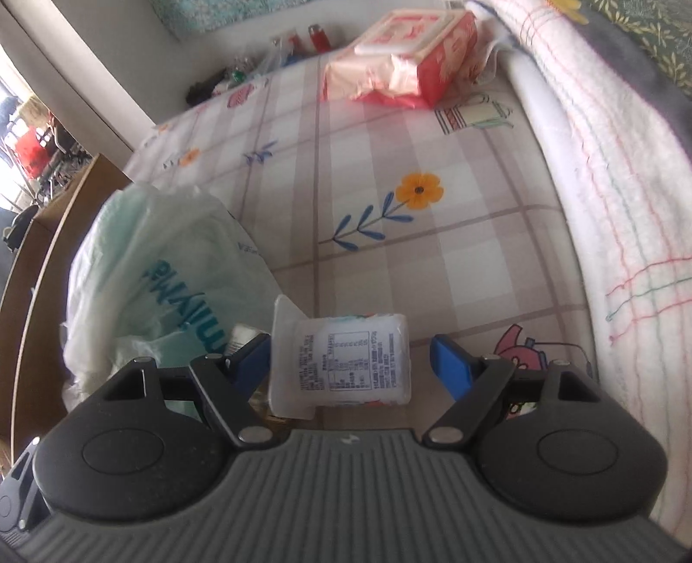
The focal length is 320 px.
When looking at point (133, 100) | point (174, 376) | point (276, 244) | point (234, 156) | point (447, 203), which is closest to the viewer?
point (174, 376)

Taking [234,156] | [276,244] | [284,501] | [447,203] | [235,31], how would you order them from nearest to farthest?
[284,501] → [447,203] → [276,244] → [234,156] → [235,31]

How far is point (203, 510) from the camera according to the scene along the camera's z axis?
0.119 ft

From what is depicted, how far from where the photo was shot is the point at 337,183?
10.54 inches

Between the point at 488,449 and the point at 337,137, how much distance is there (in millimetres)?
300

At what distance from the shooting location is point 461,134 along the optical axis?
0.807ft

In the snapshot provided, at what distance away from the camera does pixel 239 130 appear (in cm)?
38.6

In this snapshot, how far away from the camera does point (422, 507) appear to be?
0.130 feet

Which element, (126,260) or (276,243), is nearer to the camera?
(126,260)

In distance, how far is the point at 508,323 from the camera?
16.9cm

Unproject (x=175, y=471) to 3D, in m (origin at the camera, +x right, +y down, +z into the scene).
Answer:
(-0.030, 0.035, 0.042)

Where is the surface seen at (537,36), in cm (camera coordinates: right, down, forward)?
(15.1, -18.9, 17.9)

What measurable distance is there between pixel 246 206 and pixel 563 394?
29.7 cm

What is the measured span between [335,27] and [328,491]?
77.34 inches

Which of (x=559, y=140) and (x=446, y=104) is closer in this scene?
(x=559, y=140)

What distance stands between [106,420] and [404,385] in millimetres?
107

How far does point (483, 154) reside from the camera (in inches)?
8.99

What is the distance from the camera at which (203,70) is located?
5.247ft

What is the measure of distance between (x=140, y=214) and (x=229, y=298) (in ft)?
0.31

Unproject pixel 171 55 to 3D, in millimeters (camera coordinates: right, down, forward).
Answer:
(-1045, -1253, 1374)

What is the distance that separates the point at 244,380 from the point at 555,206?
21.2cm

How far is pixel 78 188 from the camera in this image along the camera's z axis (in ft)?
0.84
